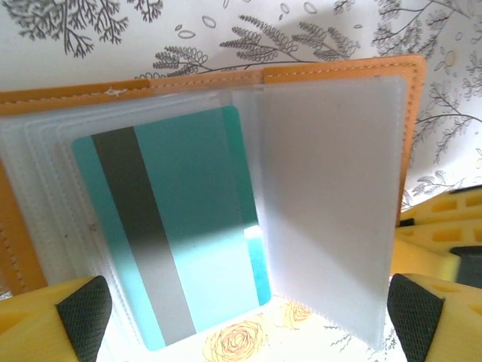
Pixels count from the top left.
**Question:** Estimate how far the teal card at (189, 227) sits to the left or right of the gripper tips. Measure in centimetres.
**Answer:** 2.1 cm left.

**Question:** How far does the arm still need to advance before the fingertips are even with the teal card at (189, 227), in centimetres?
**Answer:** Approximately 1.7 cm.

